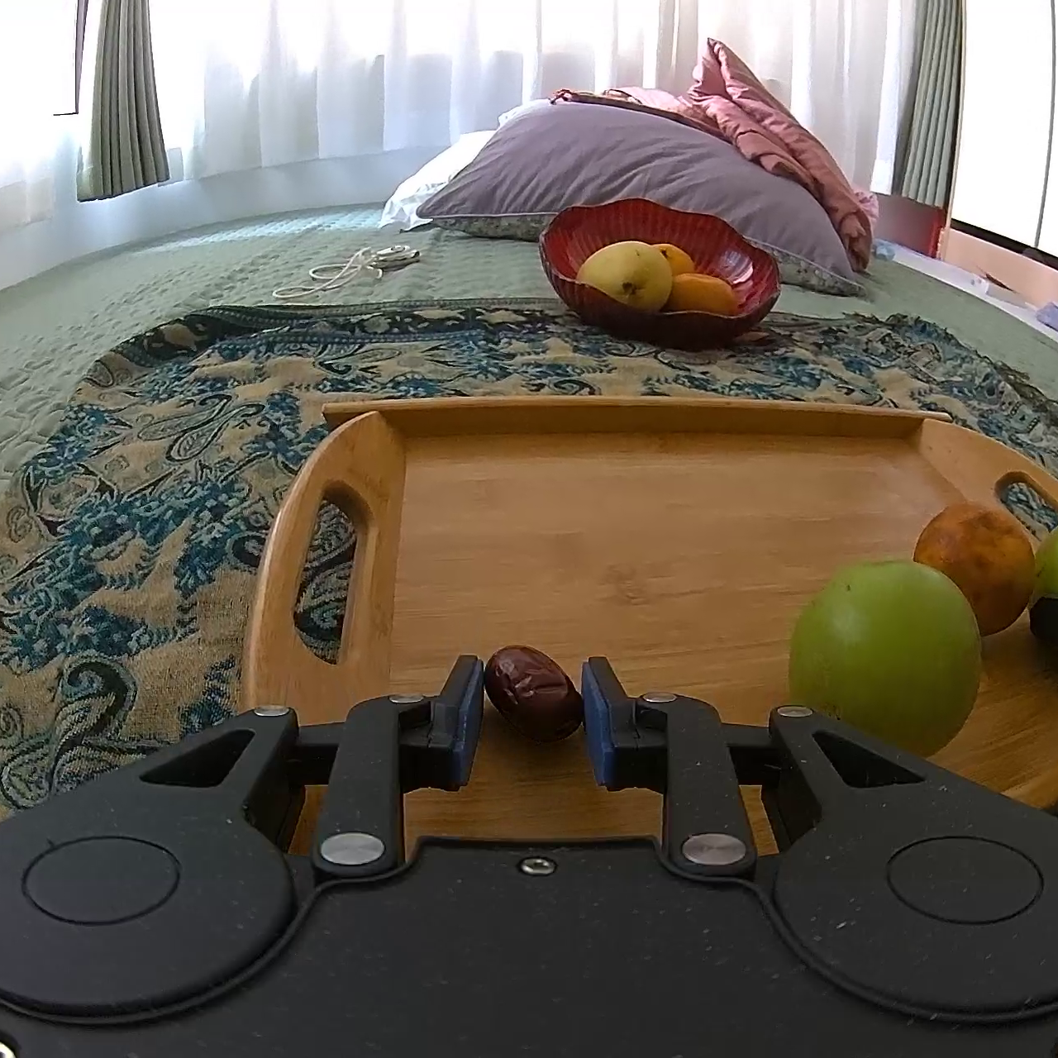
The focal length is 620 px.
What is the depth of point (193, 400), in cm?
34.8
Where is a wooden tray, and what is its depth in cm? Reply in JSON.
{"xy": [665, 539], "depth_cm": 24.0}
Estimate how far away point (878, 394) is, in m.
0.398
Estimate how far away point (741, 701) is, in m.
0.175
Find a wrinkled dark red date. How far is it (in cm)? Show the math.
Pixel: (528, 688)
Edge pixels: (499, 649), (566, 737)
Apparent size = √((566 − 499)² + (737 − 649)²) = 111 px
True size ≈ 2.9 cm
Depth = focal length × true size ÷ apparent size = 620 × 2.9 ÷ 111 = 16.2 cm
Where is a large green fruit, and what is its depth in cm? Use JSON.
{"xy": [886, 643], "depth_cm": 12.9}
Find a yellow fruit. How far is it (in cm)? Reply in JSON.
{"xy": [633, 274], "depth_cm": 44.7}
